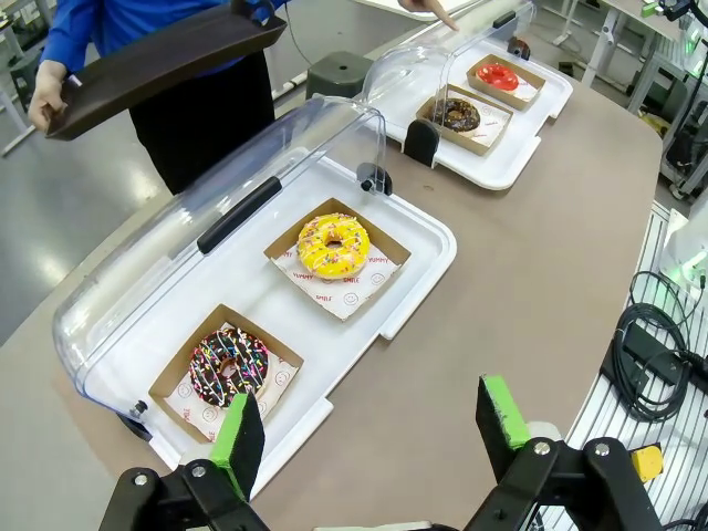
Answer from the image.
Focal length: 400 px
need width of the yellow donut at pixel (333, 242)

~9.0cm

